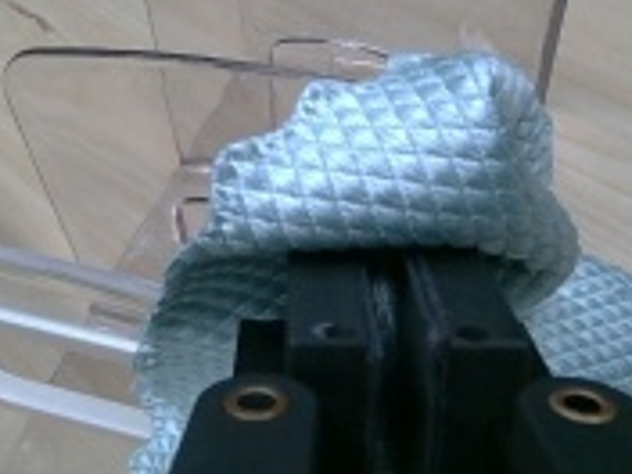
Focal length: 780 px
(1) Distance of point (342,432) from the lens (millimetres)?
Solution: About 76 mm.
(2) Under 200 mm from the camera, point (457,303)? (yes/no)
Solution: Yes.
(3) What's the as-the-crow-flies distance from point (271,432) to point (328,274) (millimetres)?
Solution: About 27 mm.
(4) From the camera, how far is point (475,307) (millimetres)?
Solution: About 81 mm.
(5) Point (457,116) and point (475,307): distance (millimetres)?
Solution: About 24 mm.
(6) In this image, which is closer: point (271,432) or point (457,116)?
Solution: Point (271,432).
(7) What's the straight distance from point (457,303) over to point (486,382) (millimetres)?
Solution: About 10 mm.
